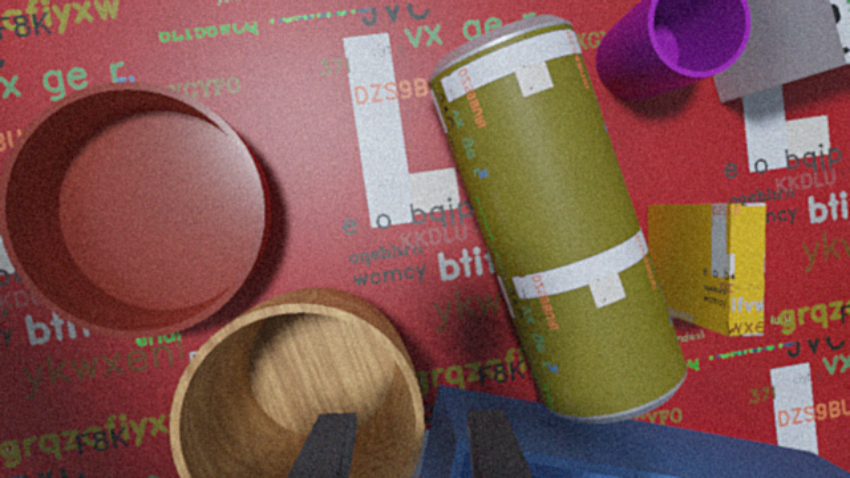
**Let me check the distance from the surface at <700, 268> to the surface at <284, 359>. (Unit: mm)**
158 mm

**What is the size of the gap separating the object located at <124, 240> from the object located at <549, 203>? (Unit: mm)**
66 mm

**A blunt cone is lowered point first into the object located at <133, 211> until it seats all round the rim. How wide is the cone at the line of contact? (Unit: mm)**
81 mm

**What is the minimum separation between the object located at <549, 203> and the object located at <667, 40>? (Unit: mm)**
17 mm

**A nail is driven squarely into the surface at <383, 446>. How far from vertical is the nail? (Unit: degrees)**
86°

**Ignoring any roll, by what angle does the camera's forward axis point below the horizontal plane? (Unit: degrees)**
84°

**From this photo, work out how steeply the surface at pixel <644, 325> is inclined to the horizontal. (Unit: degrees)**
20°

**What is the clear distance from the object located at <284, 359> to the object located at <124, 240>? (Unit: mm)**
8 mm

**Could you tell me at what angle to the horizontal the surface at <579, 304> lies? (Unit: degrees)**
20°

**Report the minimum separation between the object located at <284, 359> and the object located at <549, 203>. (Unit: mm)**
40 mm

